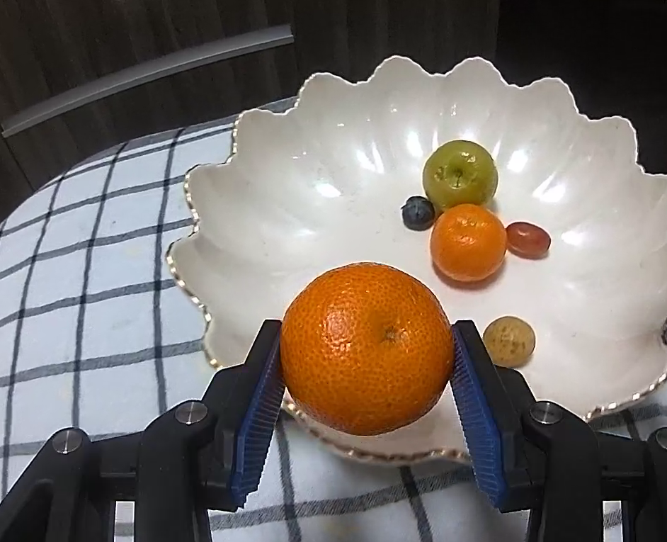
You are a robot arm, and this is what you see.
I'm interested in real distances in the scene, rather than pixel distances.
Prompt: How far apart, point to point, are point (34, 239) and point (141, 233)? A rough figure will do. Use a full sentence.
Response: Taking depth into account, point (34, 239) and point (141, 233) are 12 cm apart.

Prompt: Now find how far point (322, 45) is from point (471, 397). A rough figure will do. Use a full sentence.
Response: In the real scene, point (471, 397) and point (322, 45) are separated by 75 cm, point to point.

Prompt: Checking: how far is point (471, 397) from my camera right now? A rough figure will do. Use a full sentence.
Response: Point (471, 397) has a depth from the camera of 9 cm.

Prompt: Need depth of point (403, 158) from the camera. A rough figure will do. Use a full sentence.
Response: The range from the camera to point (403, 158) is 31 cm.

